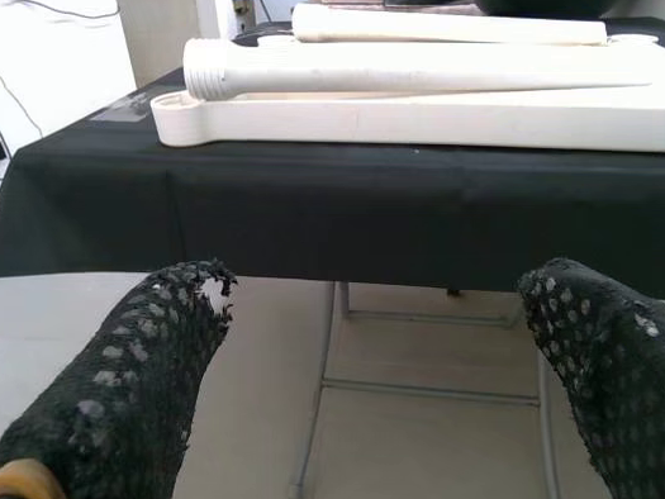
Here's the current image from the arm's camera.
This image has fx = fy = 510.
how far away is the surface at (323, 137) from the camera in this shot
Report lengths in inches.
Approx. 16.0 in
whats closer to the camera the surface at (288, 113) or the surface at (641, 400)
The surface at (641, 400)
In this image, is the surface at (542, 342) over 3 in away from the camera? Answer yes or no.
Yes
